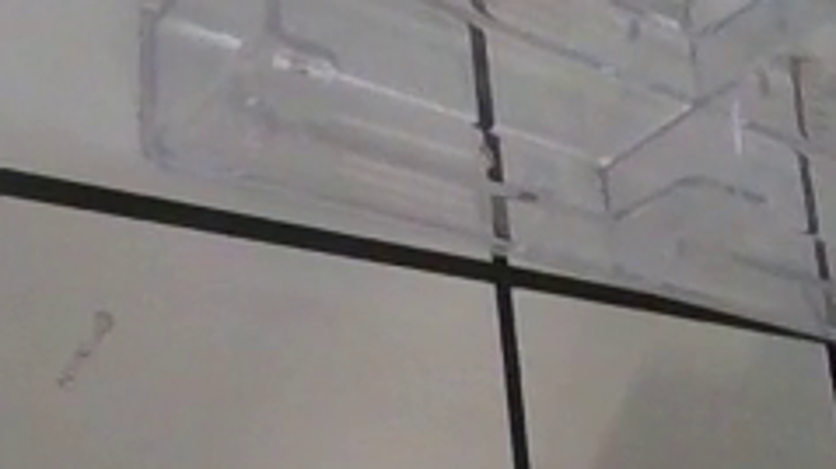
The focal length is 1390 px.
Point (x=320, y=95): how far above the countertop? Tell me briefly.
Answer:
Its height is 0.000 m.
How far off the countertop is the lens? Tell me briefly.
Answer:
It's 0.158 m up.
